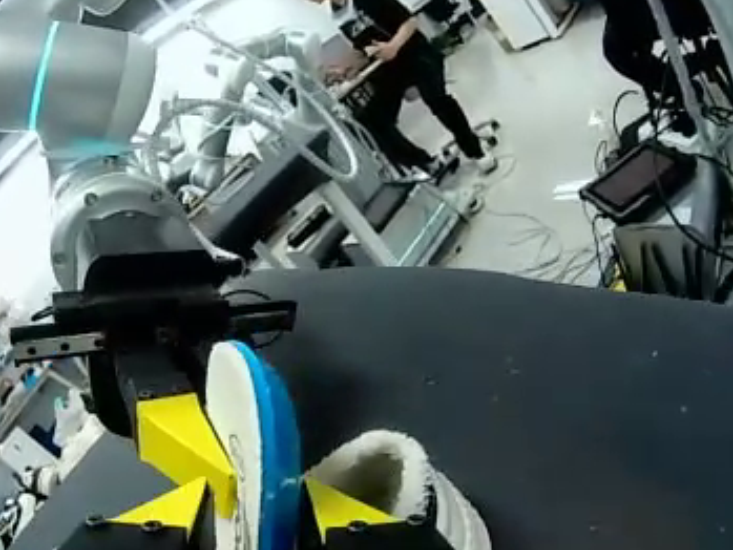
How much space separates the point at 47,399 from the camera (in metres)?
3.43

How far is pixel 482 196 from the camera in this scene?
209.4 cm

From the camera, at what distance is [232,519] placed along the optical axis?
112 mm

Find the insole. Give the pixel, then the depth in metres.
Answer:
(257,460), 0.093 metres

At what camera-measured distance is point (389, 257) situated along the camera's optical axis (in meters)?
1.55

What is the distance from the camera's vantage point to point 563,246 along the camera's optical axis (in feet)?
4.77

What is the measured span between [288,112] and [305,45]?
399 mm

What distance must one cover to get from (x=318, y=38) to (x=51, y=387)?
158.89 inches

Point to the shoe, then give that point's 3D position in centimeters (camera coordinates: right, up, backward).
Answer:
(431, 490), at (2.4, -6.7, -13.0)

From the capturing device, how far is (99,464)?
17.19 inches

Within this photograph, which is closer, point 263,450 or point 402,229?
point 263,450

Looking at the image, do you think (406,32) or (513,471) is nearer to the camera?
(513,471)

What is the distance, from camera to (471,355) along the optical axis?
22.0cm

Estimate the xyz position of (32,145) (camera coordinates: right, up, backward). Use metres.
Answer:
(-3.454, 1.539, -3.649)

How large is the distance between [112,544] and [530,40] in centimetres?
418.0

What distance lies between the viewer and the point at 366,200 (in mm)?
1845

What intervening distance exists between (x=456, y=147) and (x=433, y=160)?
0.20 meters

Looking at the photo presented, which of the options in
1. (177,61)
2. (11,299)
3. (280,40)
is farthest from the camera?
(177,61)

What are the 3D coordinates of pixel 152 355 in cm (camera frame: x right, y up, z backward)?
(-8.2, -3.1, -15.6)
